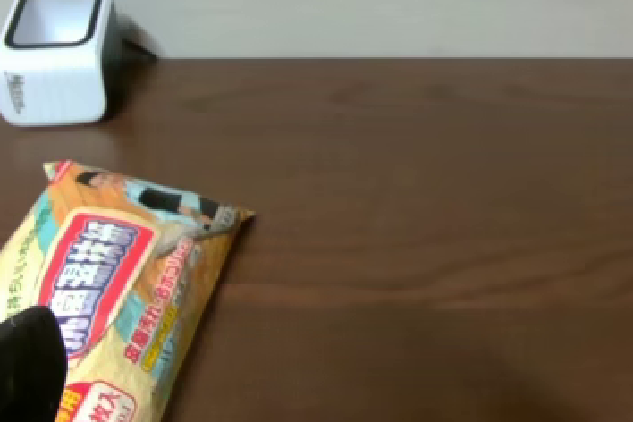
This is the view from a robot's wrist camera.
The white barcode scanner seen at <56, 59> is at a depth of 46 centimetres.
To grasp the white barcode scanner seen at <56, 59>, the jaws have to slide left.
The lateral offset of the packet seen at <111, 256> from the gripper fingertips is 11 centimetres left.
Along the tool axis, the packet seen at <111, 256> sits beyond the tool tip by 15 centimetres.
